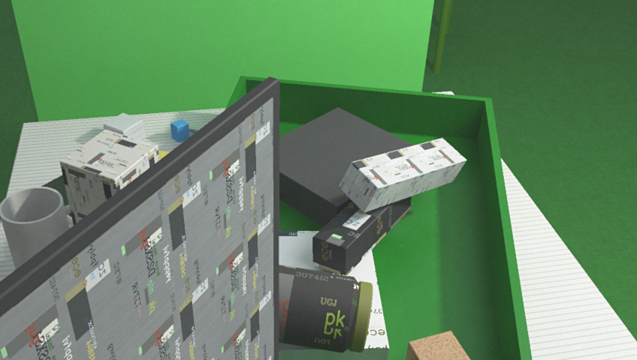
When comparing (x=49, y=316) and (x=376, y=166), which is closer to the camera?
(x=49, y=316)

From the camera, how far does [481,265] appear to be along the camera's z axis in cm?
90.2

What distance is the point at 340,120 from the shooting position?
3.569 ft

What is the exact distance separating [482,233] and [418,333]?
209mm

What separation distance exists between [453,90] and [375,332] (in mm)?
1979

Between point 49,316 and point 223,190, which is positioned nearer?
point 49,316

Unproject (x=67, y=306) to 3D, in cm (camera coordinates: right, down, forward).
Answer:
(-11.5, 5.8, 32.3)

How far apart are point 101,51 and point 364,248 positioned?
2.290 feet

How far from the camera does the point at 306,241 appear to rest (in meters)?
0.88

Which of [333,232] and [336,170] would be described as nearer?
[333,232]

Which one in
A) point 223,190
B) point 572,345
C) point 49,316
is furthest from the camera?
point 572,345

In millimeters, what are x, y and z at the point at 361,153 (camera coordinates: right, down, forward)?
(62, -38, 1016)

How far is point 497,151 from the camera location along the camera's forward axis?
987 mm

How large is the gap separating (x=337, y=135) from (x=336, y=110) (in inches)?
2.86

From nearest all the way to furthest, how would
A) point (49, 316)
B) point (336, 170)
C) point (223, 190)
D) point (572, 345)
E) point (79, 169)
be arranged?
point (49, 316) < point (223, 190) < point (79, 169) < point (572, 345) < point (336, 170)

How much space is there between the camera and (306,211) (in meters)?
0.96

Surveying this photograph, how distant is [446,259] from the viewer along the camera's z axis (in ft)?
2.99

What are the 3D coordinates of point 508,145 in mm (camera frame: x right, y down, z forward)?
(623, -112, 2330)

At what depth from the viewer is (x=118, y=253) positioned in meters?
0.35

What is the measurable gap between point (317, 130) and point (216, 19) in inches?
14.27

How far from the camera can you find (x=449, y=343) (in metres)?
0.74

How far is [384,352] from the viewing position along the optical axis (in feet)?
2.47

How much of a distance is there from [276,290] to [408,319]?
1.038 ft
